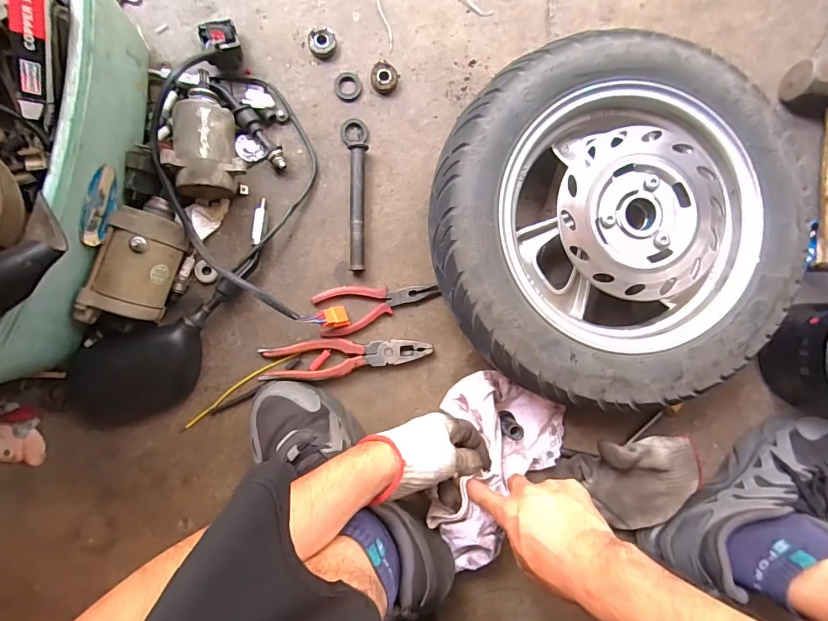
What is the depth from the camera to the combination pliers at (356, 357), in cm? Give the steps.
Edges: (264, 357), (433, 348)
Actual size parallel to the image plane ≈ 19.3 cm
Size in the image = √((433 − 264)² + (357 − 348)²) = 169 px
Focal length ≈ 430 px
Distance = focal length × actual size ÷ size in the image = 430 × 19.3 ÷ 169 = 49.1 cm
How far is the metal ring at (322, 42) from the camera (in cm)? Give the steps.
Edges: (322, 27), (322, 60)
Actual size parallel to the image plane ≈ 3.8 cm
Size in the image = 60 − 27 = 33 px
Distance = focal length × actual size ÷ size in the image = 430 × 3.8 ÷ 33 = 49.5 cm
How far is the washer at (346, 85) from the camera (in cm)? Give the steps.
Edges: (347, 71), (347, 103)
Actual size parallel to the image plane ≈ 3.6 cm
Size in the image = 103 − 71 = 32 px
Distance = focal length × actual size ÷ size in the image = 430 × 3.6 ÷ 32 = 48.4 cm
